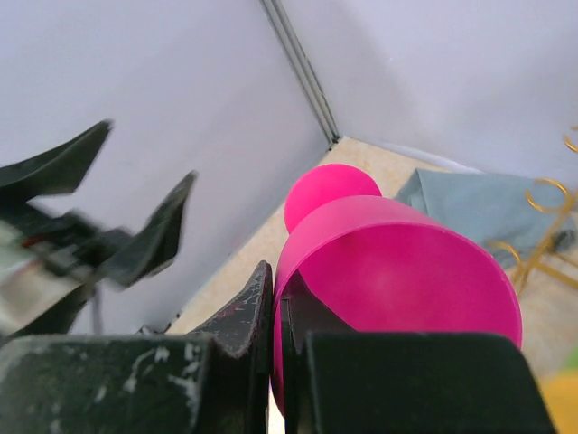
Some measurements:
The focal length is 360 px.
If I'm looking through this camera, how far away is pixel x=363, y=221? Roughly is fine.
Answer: ~111 millimetres
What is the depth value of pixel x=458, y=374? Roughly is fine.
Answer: ~32 millimetres
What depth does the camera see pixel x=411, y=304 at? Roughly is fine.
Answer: ~164 millimetres
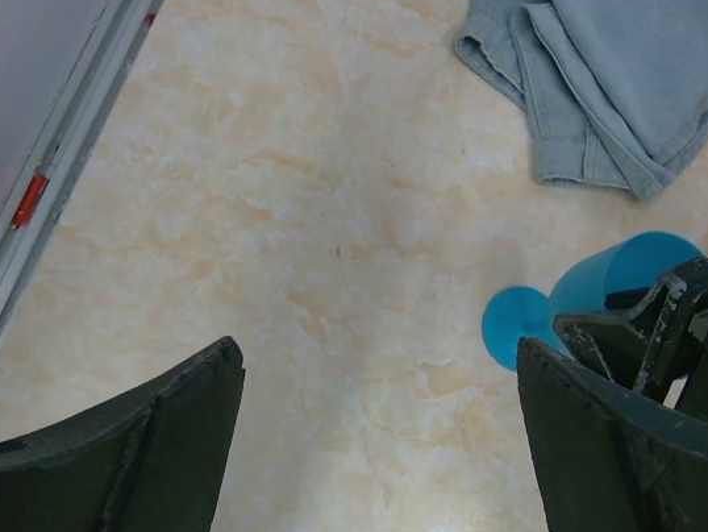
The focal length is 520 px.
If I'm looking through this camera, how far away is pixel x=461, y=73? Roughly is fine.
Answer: ~481 millimetres
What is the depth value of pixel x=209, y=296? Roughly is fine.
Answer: ~405 millimetres
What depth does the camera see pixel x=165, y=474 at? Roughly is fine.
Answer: ~97 millimetres
